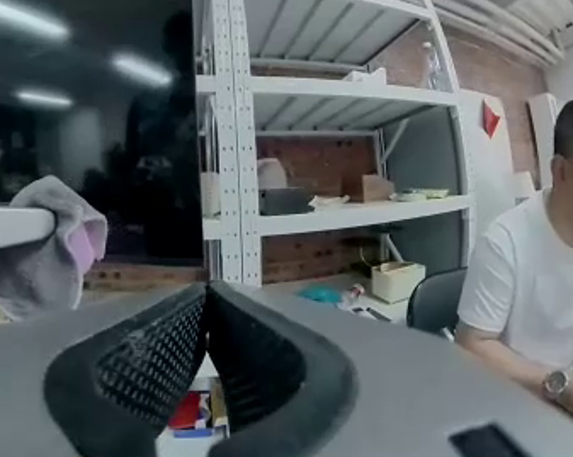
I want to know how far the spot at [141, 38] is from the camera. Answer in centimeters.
It's 28.5 cm away.
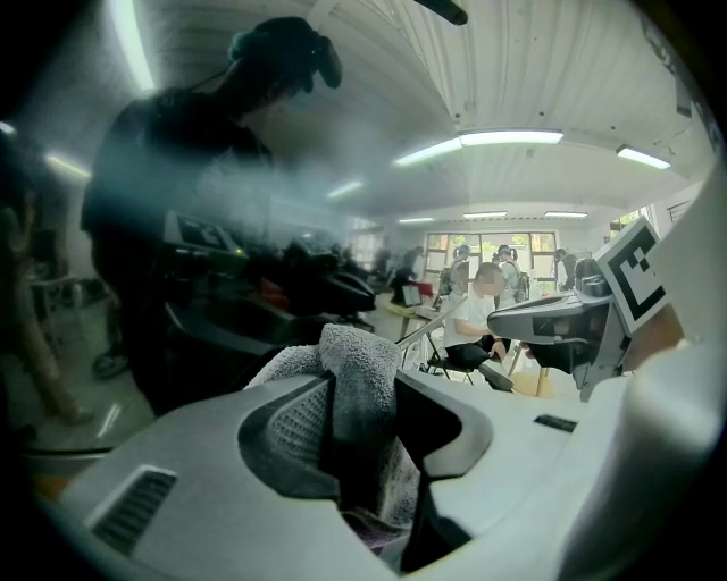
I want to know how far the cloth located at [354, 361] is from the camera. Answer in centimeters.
It's 9.5 cm away.
